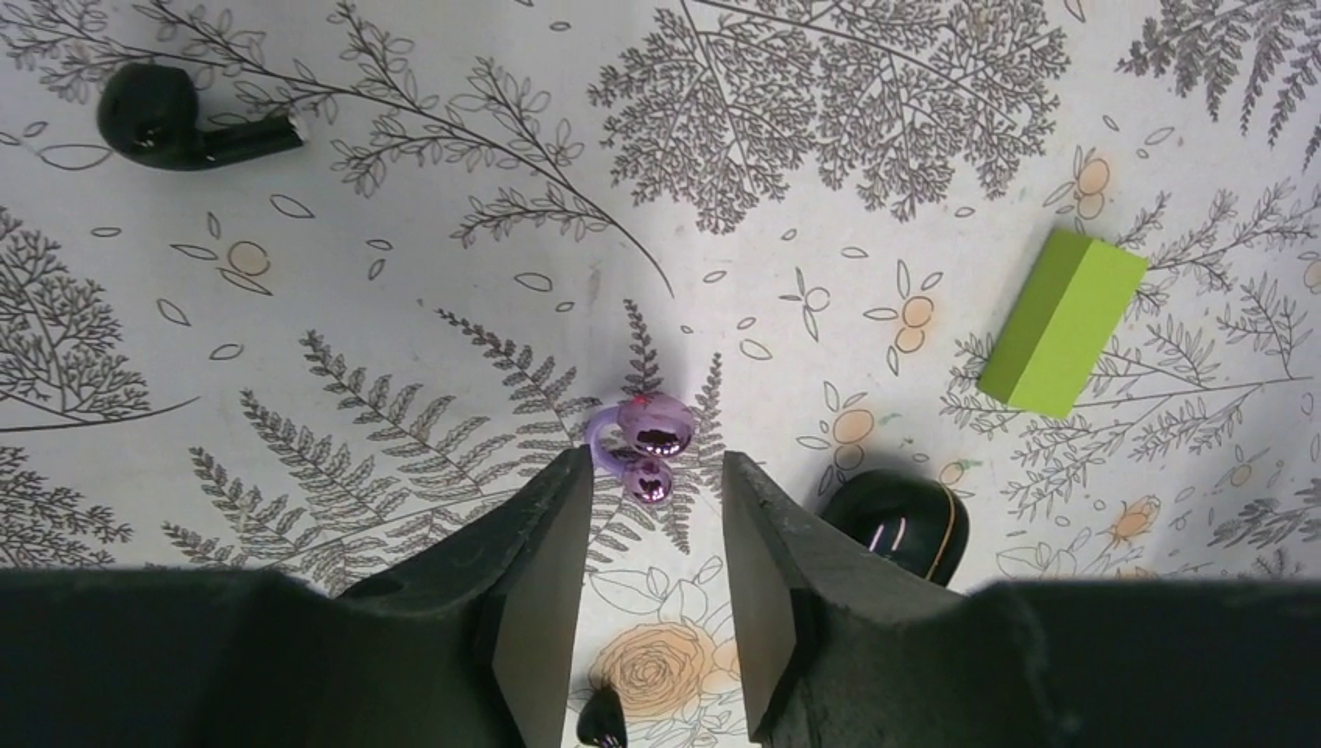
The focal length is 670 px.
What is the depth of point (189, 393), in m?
0.144
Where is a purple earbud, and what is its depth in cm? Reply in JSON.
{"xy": [653, 419], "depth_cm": 16.3}
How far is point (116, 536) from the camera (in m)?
0.151
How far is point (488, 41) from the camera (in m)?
0.134
